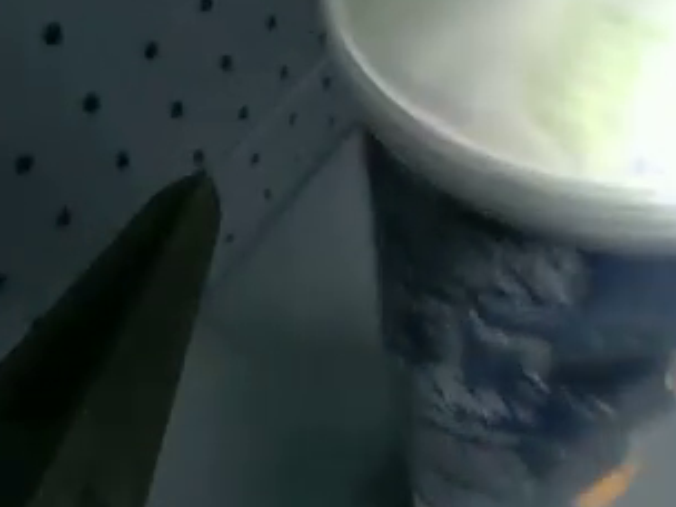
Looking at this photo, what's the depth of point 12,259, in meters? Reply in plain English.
From where the picture was taken, point 12,259 is about 0.221 meters away.
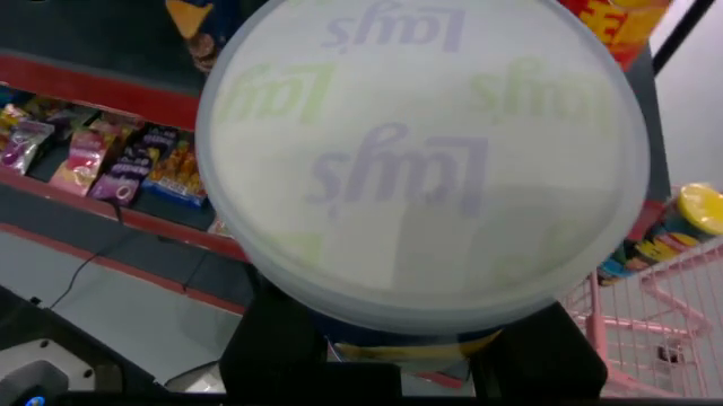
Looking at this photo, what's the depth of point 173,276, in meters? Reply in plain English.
From where the picture was taken, point 173,276 is about 1.163 meters away.
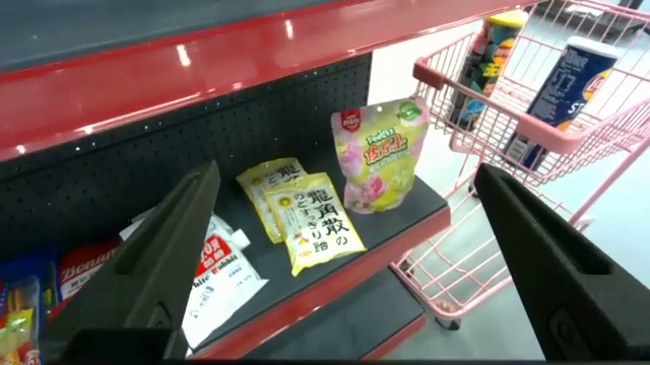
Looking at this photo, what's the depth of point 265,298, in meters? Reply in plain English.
From where the picture was taken, point 265,298 is about 0.509 meters away.
